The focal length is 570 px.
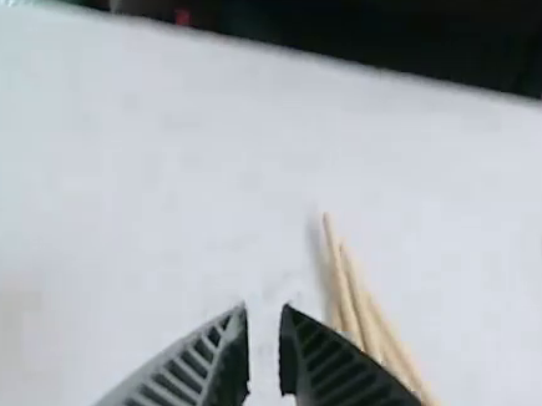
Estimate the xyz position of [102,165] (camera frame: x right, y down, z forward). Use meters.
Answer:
(-0.089, -0.020, 0.298)

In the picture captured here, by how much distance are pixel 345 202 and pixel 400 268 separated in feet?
0.15

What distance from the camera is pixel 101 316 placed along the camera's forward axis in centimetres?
26.1

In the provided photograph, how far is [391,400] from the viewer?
0.10 metres

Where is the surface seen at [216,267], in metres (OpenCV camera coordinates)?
(-0.027, 0.032, 0.282)

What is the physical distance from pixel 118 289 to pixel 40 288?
3.6 centimetres

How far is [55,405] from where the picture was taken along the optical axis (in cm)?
24.3

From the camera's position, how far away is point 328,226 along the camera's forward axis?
300mm

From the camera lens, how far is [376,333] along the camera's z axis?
0.918 ft

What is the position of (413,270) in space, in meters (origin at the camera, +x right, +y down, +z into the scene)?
(0.074, 0.035, 0.294)

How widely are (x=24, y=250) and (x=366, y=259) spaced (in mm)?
170

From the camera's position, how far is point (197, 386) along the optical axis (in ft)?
0.34

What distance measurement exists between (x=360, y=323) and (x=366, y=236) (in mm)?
47

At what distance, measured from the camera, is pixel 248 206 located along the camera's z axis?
0.984 ft

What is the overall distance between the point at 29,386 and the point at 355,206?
0.18m

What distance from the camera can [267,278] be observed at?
283 millimetres

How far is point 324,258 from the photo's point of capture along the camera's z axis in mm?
294
